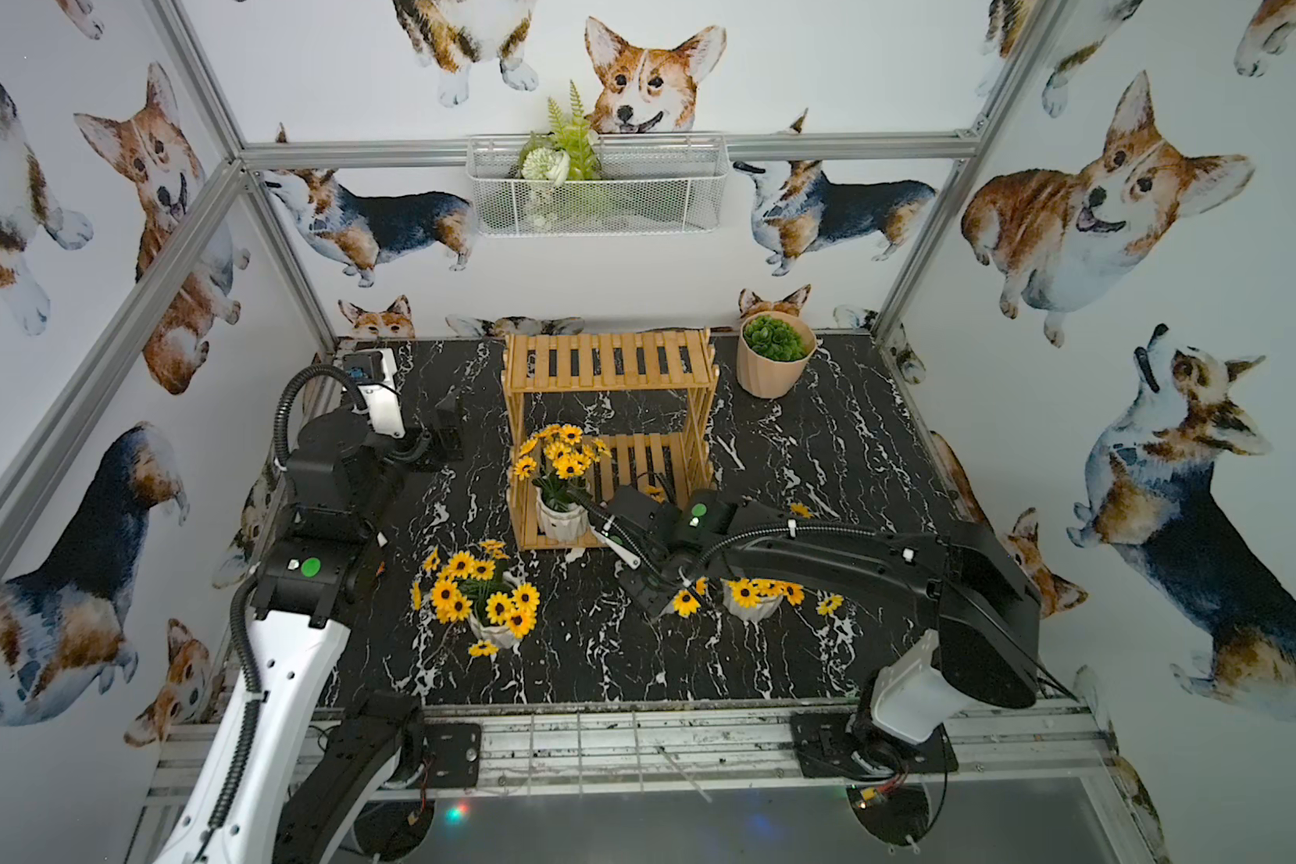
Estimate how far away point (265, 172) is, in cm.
97.3
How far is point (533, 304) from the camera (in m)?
1.23
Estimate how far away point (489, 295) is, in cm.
121.0
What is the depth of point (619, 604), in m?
0.88
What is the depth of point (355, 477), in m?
0.50
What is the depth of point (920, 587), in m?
0.46
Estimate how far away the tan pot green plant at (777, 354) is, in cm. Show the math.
Real size ≈ 16.7 cm
Edge pixels: (777, 311), (777, 398)
Size in the image = 398 - 311 = 87 px
Focal length ≈ 580 px
Distance = focal length * real size / size in the image = 580 * 16.7 / 87 = 111.3 cm
